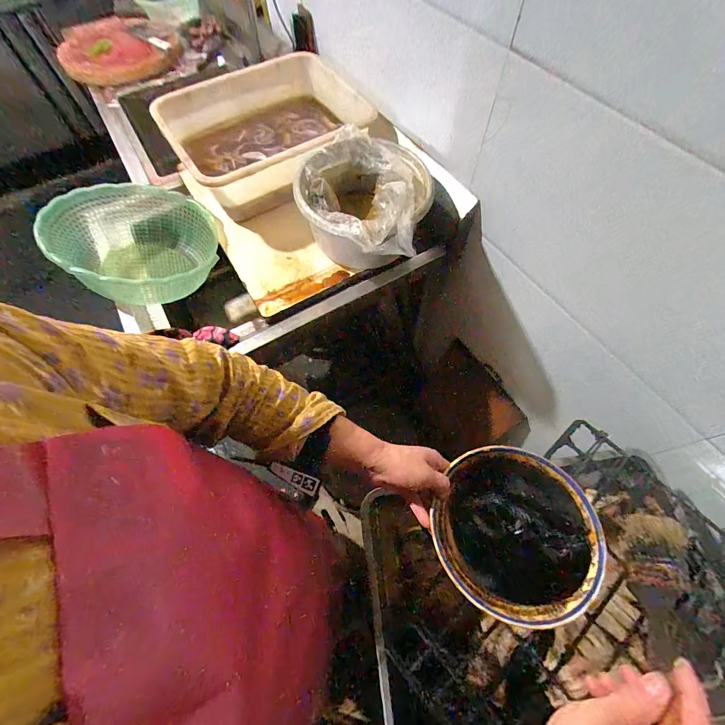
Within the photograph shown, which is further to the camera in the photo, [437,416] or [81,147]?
[81,147]

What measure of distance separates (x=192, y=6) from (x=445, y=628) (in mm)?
1923

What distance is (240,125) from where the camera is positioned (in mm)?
892

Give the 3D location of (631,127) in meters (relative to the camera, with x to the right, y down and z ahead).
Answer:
(0.453, -0.395, 0.582)

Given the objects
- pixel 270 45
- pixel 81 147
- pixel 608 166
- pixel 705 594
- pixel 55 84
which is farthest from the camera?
pixel 81 147

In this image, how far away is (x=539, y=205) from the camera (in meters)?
0.70

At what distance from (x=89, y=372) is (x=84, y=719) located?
0.591 feet

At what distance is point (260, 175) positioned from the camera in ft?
2.40

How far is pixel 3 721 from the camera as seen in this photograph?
117mm

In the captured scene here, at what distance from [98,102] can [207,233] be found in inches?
27.03

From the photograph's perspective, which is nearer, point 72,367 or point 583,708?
point 72,367

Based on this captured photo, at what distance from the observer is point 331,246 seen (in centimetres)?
71.8

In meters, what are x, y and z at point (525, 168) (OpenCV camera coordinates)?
(0.310, -0.371, 0.660)

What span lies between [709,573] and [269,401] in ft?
2.14

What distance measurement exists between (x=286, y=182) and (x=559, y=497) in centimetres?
78.9

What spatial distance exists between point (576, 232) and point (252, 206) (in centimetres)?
69.8

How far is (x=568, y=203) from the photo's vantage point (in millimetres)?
680

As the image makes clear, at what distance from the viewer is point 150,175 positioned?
0.98m

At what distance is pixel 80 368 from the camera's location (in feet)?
0.74

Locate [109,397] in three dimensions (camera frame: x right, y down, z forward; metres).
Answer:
(-0.176, 0.024, 0.240)

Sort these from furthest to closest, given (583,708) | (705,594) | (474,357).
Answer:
(474,357) > (705,594) > (583,708)

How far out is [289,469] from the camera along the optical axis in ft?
1.35

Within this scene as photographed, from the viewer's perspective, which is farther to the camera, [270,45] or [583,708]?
[270,45]
